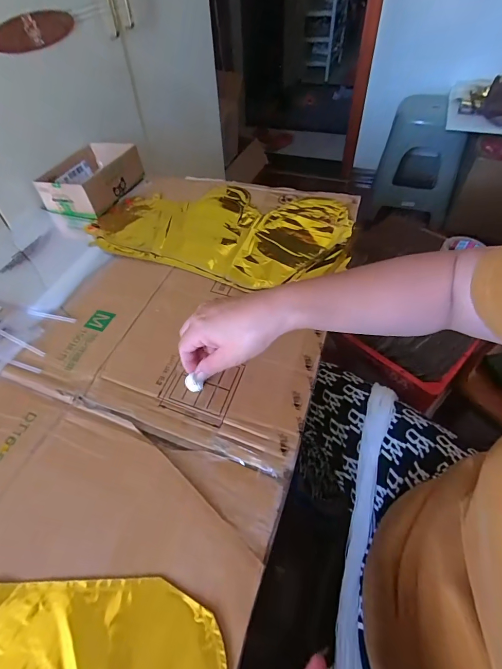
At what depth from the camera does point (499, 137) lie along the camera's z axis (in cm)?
150.1

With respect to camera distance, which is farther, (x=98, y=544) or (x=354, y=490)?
(x=354, y=490)

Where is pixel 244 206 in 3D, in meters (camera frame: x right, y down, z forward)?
(-0.017, -0.247, 0.637)

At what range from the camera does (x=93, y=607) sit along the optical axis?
0.291 m

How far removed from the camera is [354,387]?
648 millimetres

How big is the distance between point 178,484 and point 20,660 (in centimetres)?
15.8

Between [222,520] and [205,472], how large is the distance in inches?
1.75

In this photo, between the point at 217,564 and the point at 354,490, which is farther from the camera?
the point at 354,490

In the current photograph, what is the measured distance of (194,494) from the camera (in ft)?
1.120

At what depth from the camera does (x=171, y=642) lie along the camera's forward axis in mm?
277

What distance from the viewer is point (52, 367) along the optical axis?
427 millimetres

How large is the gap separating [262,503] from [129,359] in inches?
8.86

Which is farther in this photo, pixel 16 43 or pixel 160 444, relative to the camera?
pixel 16 43

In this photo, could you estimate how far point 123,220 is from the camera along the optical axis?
24.55 inches

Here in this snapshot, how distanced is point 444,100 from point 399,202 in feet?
1.839

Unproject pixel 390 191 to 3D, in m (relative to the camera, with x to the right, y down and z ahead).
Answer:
(0.770, -0.828, 1.958)

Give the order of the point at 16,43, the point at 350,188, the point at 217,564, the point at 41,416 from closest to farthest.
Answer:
the point at 217,564 → the point at 41,416 → the point at 16,43 → the point at 350,188

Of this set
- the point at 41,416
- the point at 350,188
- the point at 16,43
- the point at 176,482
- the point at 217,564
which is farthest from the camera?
the point at 350,188

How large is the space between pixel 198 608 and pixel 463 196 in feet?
6.964

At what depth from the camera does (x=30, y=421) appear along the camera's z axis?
0.384 meters

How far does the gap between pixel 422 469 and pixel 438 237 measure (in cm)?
66.2

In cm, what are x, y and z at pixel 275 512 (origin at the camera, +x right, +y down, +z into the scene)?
(1.9, 15.6, 33.8)

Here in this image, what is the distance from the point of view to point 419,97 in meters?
1.840
